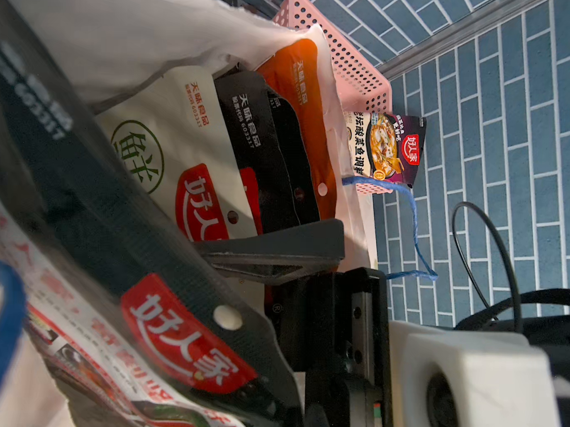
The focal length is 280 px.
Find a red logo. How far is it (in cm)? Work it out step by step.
Location: (198, 213)
Edges: (175, 213), (217, 200)
Size in the image = √((217 - 175)² + (213 - 200)²) = 44 px
True size ≈ 2.6 cm
Depth = focal length · true size / size in the image = 280 · 2.6 / 44 = 16.5 cm
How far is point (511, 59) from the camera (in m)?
0.575
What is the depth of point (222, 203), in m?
0.155
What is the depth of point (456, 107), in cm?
65.1
